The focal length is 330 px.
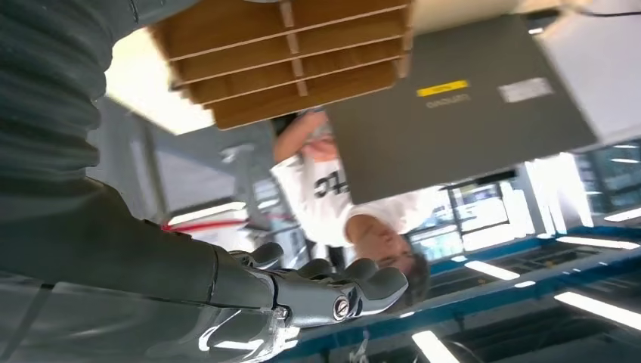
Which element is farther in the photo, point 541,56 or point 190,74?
point 541,56

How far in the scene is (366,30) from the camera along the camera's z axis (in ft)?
0.919

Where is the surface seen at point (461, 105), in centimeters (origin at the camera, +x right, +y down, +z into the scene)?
(21.1, -11.9, 48.1)

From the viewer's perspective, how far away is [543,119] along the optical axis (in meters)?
0.469

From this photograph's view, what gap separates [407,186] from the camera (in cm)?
44.8

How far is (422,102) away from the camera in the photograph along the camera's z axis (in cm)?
48.5

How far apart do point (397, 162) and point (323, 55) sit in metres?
0.207

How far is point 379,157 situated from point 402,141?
41mm

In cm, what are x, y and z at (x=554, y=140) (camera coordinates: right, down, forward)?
(33.3, -6.5, 45.7)

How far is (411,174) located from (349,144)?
97mm

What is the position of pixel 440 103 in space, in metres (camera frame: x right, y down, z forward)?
(0.180, -0.123, 0.483)

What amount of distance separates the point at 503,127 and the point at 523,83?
85 mm

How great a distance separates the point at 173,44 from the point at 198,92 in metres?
0.050

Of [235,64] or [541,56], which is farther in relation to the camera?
[541,56]

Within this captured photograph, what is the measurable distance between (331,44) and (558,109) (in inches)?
15.38

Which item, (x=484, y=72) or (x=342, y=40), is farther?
(x=484, y=72)

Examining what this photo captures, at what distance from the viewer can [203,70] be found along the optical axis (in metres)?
0.279

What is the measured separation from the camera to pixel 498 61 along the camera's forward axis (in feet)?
1.651

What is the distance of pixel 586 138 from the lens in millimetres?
453

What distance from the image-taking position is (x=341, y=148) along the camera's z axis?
1.530ft

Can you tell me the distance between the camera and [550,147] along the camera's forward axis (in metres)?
0.454
